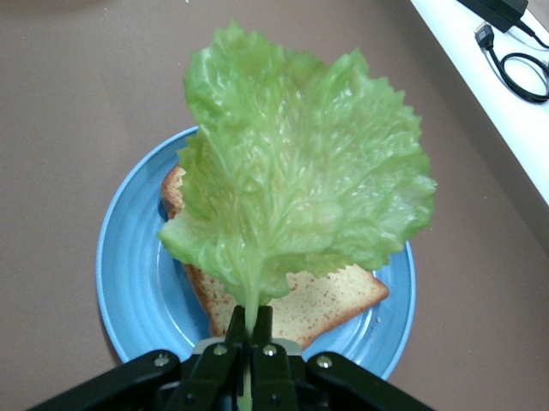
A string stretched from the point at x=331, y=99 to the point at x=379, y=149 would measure 2.8 cm.
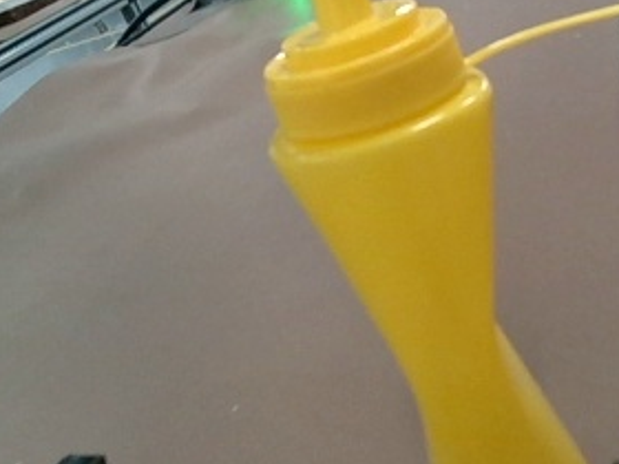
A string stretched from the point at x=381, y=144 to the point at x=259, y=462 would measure 18.4 cm.
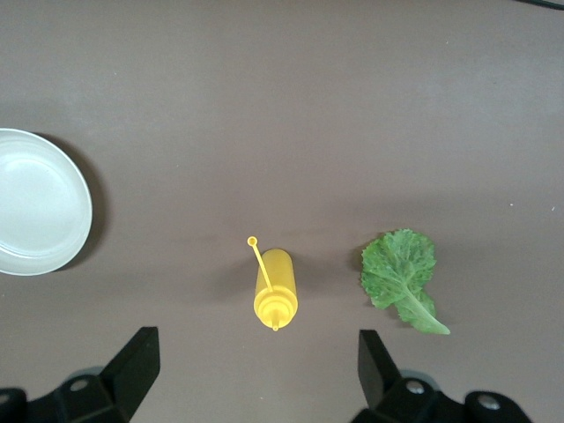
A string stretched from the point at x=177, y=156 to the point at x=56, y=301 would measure 29.0 cm.
